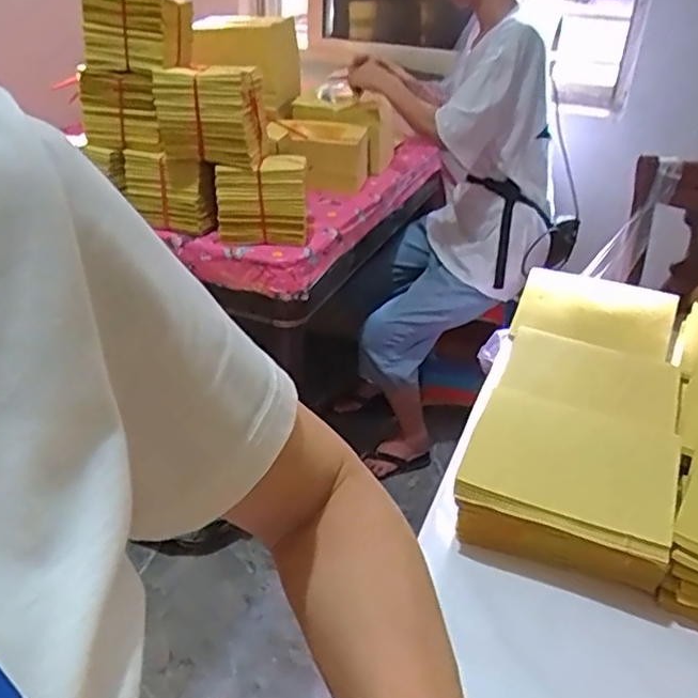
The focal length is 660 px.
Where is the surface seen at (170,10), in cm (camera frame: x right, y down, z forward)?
(-32.5, -61.6, 119.6)

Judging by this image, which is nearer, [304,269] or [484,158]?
[304,269]

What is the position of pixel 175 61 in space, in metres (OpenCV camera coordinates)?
(-0.326, -0.541, 1.239)

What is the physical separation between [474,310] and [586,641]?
1292mm

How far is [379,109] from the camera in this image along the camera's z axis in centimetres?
166.5

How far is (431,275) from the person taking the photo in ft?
5.84

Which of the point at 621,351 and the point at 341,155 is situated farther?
the point at 341,155

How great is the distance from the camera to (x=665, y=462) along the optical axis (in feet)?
1.75

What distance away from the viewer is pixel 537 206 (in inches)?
66.10

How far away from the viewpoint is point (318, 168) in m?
1.65

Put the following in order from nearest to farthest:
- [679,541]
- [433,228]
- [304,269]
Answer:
[679,541] < [304,269] < [433,228]

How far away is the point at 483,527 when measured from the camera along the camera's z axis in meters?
0.55

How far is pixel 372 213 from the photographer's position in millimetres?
1563

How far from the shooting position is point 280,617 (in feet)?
4.91

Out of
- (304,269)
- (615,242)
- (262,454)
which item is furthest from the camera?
(615,242)

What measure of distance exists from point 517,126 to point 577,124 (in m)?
0.47

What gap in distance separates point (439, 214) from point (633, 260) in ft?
1.82

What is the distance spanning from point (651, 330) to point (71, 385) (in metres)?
0.63

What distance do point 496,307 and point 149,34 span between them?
1.09m

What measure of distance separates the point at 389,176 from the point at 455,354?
57.0cm

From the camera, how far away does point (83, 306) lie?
19.6 centimetres

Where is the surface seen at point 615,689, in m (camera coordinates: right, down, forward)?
(0.178, 0.228, 0.441)
